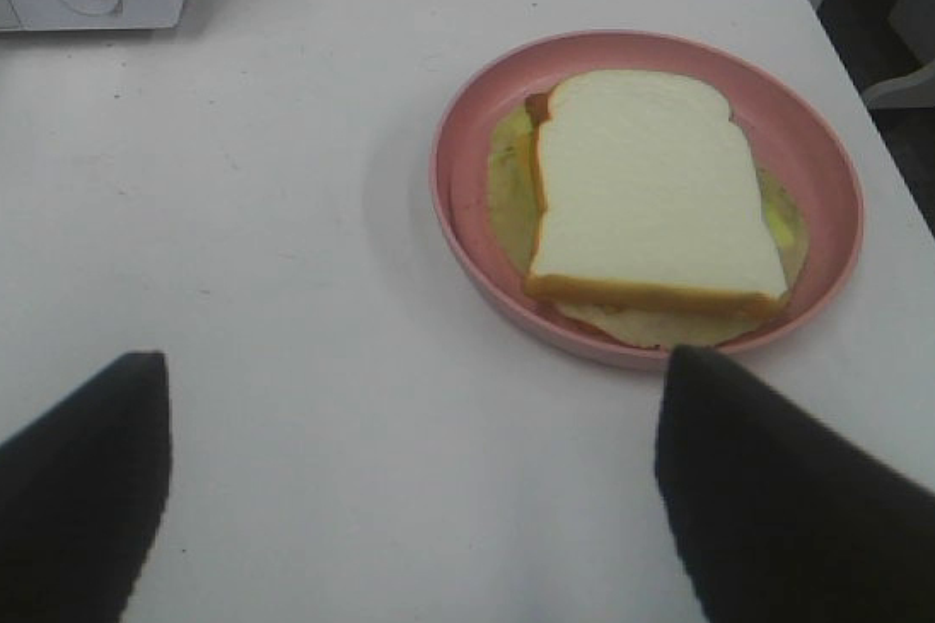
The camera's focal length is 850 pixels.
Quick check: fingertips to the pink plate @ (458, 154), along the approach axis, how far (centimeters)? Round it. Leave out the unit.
32
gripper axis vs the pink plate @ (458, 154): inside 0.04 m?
nope
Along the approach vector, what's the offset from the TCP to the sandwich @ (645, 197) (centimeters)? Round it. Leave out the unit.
25
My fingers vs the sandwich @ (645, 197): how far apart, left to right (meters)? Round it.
right 0.11
